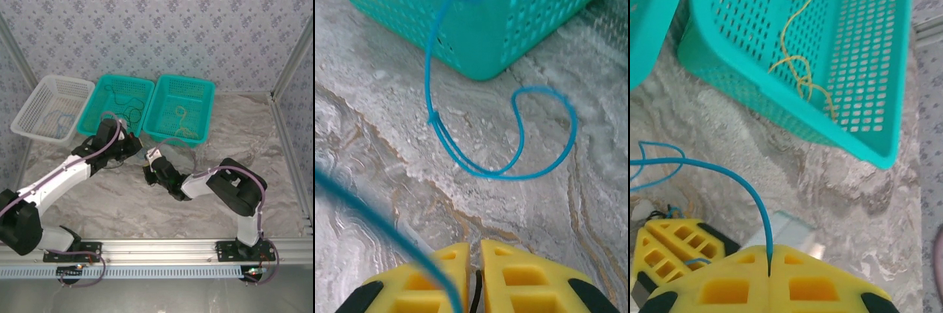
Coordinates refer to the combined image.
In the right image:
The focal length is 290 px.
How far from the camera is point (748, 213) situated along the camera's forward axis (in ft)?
1.02

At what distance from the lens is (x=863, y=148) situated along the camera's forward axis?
0.919 feet

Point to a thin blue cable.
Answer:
(633, 163)

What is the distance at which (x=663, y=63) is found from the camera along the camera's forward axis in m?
0.25

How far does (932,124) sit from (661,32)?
714 mm

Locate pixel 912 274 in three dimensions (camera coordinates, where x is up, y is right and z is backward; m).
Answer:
(-0.230, 0.246, -0.591)

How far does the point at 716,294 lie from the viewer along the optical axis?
0.07m

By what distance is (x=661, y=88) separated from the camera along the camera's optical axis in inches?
9.72

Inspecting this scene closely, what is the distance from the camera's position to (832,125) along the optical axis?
0.25 meters

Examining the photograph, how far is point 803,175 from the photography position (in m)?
0.38

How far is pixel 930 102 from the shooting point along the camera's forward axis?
0.73 meters

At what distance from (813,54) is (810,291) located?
373 millimetres

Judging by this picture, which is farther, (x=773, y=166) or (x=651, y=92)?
(x=773, y=166)

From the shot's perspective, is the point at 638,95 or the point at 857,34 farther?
the point at 857,34

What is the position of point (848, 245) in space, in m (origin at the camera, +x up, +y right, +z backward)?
(-0.131, 0.090, -0.440)

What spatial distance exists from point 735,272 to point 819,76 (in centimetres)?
36.4

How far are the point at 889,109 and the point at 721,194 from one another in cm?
21.1

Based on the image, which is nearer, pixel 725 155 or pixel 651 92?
pixel 651 92
